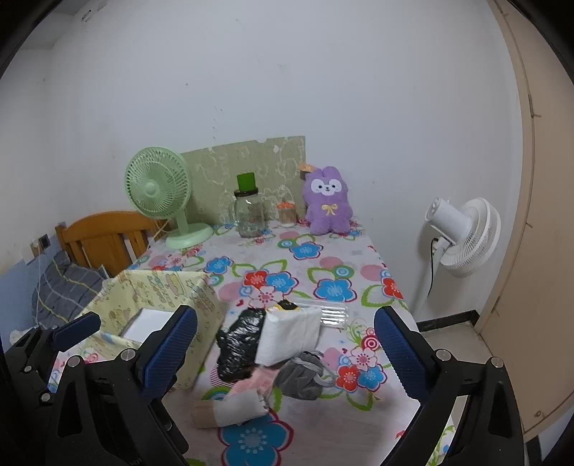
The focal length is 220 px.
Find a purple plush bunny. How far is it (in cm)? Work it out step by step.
Position in the image: (329, 212)
Endpoints: (307, 204), (347, 198)
Size in pixels = sqrt((347 - 307)^2 + (204 - 198)^2) = 40 px
Physical size ≈ 11.9 cm
Distance = focal length * physical size / size in pixels = 220 * 11.9 / 40 = 65.5 cm
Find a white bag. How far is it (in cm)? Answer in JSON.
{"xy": [290, 332], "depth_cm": 24.0}
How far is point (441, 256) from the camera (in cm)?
62.7
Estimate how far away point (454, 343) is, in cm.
90.4
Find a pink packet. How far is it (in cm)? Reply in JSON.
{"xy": [262, 379], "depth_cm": 24.2}
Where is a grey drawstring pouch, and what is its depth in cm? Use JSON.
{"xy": [300, 379], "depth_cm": 22.0}
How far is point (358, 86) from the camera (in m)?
0.552
